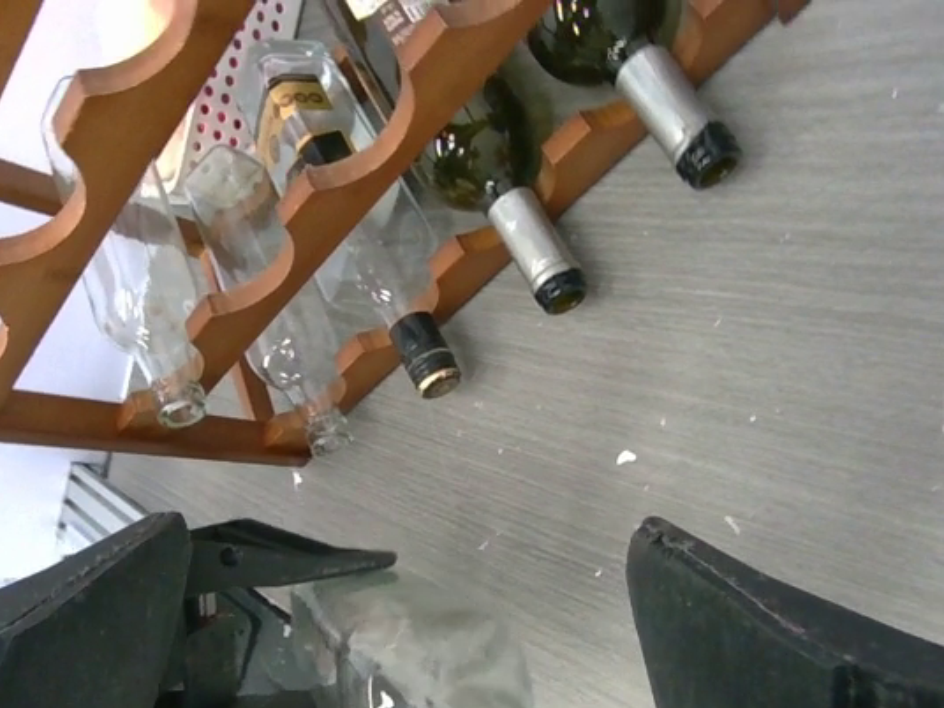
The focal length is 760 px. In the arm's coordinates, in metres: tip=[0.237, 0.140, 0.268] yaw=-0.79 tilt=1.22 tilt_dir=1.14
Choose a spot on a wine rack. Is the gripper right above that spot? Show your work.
Wine rack: at (127, 97)
Spot straight below the gripper: (807, 556)
Error right in the picture ≈ -0.151 m
Error up in the picture ≈ 0.169 m
Picture right, in the arm's axes = (cos(yaw), sin(yaw)) = (cos(-0.79), sin(-0.79)) = (0.704, -0.710)
Picture up, in the arm's axes = (-sin(yaw), cos(yaw)) = (0.710, 0.704)
Move = error right * picture right + error up * picture up = -0.151 * (0.704, -0.710) + 0.169 * (0.710, 0.704) = (0.014, 0.226) m
Target = tip + move = (0.237, 0.140) + (0.014, 0.226) = (0.251, 0.366) m
Distance to move = sqrt(0.014^2 + 0.226^2) = 0.226 m
Lined up (within 0.02 m)? 0.226 >= 0.02, so no
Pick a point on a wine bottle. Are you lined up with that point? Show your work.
Wine bottle: at (594, 48)
Spot straight below the gripper: (807, 556)
Error right in the picture ≈ -0.058 m
Error up in the picture ≈ 0.252 m
Picture right, in the arm's axes = (cos(yaw), sin(yaw)) = (cos(-0.79), sin(-0.79)) = (0.704, -0.710)
Picture up, in the arm's axes = (-sin(yaw), cos(yaw)) = (0.710, 0.704)
Move = error right * picture right + error up * picture up = -0.058 * (0.704, -0.710) + 0.252 * (0.710, 0.704) = (0.138, 0.219) m
Target = tip + move = (0.237, 0.140) + (0.138, 0.219) = (0.375, 0.359) m
Distance to move = sqrt(0.138^2 + 0.219^2) = 0.259 m
Lined up (within 0.02 m)? 0.259 >= 0.02, so no
